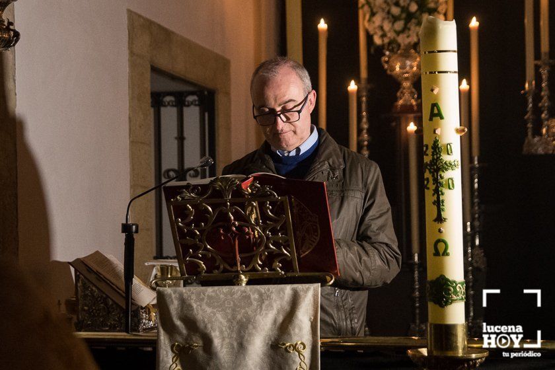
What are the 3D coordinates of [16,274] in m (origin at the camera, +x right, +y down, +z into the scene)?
(-0.20, 0.07, 1.27)

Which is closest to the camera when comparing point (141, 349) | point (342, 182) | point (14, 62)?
point (141, 349)

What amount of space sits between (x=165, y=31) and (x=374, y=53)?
3.03m

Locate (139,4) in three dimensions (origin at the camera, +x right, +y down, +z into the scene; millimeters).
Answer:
(-630, -823, 7480)

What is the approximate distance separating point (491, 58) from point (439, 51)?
8059 mm

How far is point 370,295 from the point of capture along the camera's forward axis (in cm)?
986

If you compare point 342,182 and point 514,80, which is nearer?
point 342,182

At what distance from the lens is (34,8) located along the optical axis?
5.71 meters

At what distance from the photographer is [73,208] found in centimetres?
614

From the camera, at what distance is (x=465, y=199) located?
870cm

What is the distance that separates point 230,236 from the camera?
9.96ft

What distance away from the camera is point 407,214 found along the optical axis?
32.4 ft

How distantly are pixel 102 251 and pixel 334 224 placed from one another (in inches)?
91.9

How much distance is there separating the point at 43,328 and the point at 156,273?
112 inches

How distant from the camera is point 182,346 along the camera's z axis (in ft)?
9.94

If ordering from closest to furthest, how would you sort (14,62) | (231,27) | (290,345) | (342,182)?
(290,345)
(342,182)
(14,62)
(231,27)

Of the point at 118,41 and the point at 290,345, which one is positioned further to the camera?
the point at 118,41

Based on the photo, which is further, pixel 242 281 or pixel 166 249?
pixel 166 249

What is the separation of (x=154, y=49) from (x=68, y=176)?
1.77m

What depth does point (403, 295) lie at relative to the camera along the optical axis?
9.71 m

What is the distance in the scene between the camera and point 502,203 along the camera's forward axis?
10.1 meters

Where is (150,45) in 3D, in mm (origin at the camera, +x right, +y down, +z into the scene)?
(-593, -652, 7664)

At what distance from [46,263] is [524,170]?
153 inches
